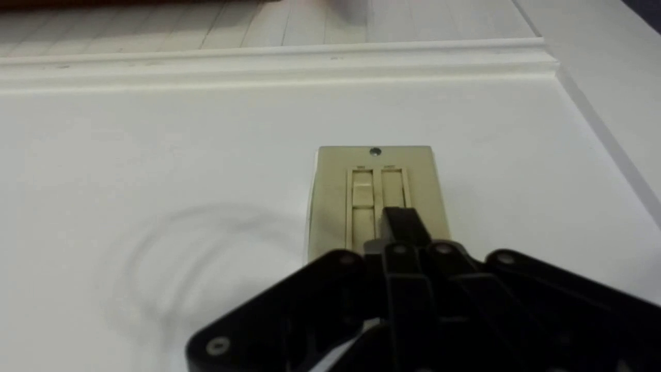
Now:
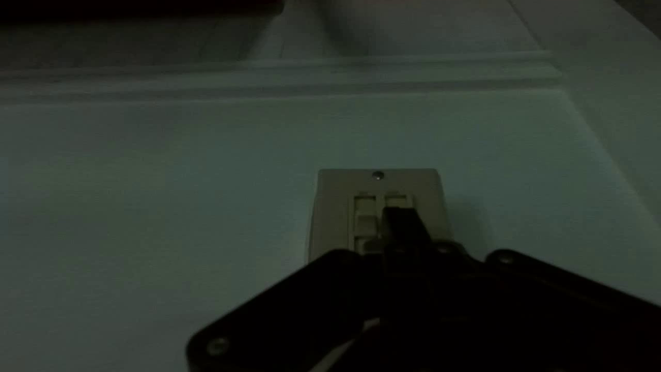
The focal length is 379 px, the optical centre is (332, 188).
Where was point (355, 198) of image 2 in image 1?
[353, 172]
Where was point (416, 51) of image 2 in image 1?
[414, 38]
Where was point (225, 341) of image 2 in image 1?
on the gripper
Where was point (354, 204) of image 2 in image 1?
[352, 177]
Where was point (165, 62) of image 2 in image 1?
[170, 49]
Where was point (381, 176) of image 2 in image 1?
[378, 153]
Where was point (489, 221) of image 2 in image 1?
[481, 198]
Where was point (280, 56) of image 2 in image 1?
[281, 43]
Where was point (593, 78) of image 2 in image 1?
[585, 64]
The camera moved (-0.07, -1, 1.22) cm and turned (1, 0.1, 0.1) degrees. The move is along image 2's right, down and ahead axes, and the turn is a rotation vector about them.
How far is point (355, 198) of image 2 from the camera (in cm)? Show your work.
Same point in image 1: (353, 172)
Lens distortion: small
Corrected for the turn = (353, 172) rotated by (-1, -0.1, -0.1) degrees = (352, 179)
Disparity in y = 179 - 198 = -19 px
Pixels from centre = 179 - 188 = -9 px
Depth = (focal length × move down - pixels from centre × move ahead) / disparity = (379 × (-1) - (-9) × 1.22) / (-19) = (-379 - (-10.98)) / (-19) = -368.02 / (-19) = 19.4 cm
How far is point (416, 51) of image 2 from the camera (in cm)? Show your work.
Same point in image 1: (414, 38)
Lens distortion: small
Corrected for the turn = (414, 38) rotated by (-1, -0.1, -0.1) degrees = (413, 46)
Disparity in y = 46 - 51 = -5 px, too small to triangulate
Depth ≈ 36.3 cm
